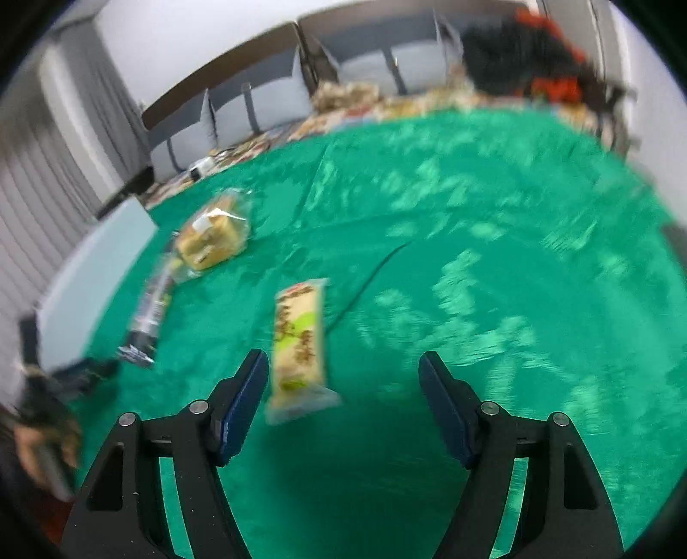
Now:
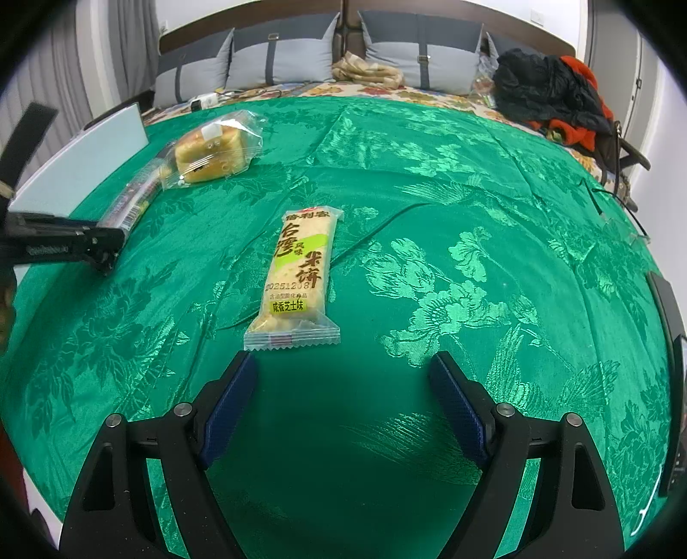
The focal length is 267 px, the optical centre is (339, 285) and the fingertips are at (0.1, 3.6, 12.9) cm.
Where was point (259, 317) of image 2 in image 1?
[273, 396]
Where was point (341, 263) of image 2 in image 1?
[335, 330]
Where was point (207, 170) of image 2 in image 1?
[211, 258]
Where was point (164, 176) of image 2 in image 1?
[176, 270]
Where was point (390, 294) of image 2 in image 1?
[380, 351]
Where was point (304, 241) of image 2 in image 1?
[295, 323]
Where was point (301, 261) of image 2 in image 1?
[295, 343]
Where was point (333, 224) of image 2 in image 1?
[320, 296]
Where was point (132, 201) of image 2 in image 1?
[154, 299]
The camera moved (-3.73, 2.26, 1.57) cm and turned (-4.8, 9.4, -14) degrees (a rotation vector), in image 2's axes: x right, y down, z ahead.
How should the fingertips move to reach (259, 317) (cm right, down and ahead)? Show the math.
Same point in image 1: (273, 396)
Lens distortion: too large to triangulate
Depth ≈ 12.0 cm
Right of the camera ≈ -3.8 cm
Down from the camera ≈ 1.5 cm
From the fingertips = (right, down, depth) - fingertips = (-3.8, 1.5, 12.0) - (0.1, 3.6, 12.9) = (-3.9, -2.1, -0.9) cm
Would the fingertips close on that exact spot? no
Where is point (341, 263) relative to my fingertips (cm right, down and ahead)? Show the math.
Same point in image 1: (335, 330)
Lens distortion: small
Corrected for the turn = (335, 330) rotated by (4.8, -9.4, 14) degrees = (283, 300)
Parallax in x = 283 - 341 = -58 px
Pixels from centre = 283 - 339 = -56 px
Depth = (focal length × move right - pixels from centre × move ahead) / parallax = (267 × (-3.73) - (-56) × 1.57) / (-58) = (-995.91 - (-87.92)) / (-58) = -907.99 / (-58) = 15.7 cm
Right of the camera = (x - centre x) × depth / focal length = (341 - 339) × 15.7 / 267 = 0.1 cm
Down from the camera = (y - centre y) × depth / focal length = (263 - 285) × 15.7 / 267 = -1.3 cm
From the fingertips = (right, down, depth) - fingertips = (0.1, -1.3, 15.7) - (0.1, 3.6, 12.9) = (0.0, -4.9, 2.8) cm
Would the fingertips close on that exact spot? no
